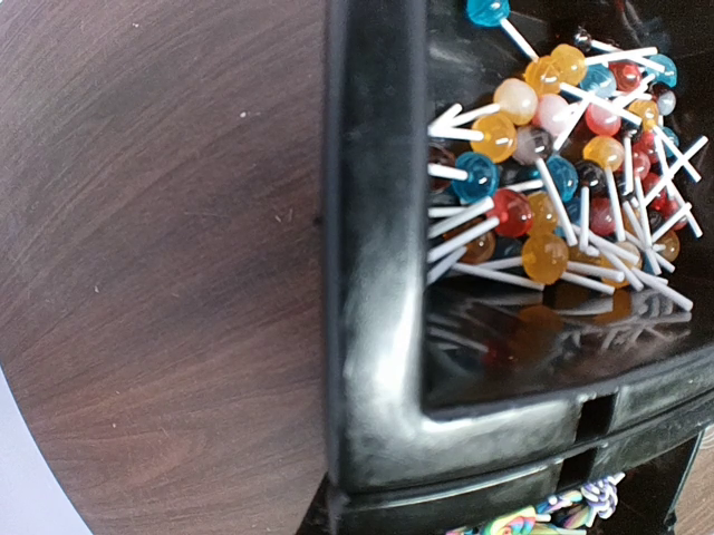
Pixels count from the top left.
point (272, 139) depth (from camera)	167 mm
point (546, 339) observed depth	64 mm
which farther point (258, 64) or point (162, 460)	point (162, 460)
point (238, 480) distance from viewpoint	186 mm
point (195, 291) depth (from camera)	177 mm
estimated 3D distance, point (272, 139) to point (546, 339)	151 mm
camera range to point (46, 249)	182 mm
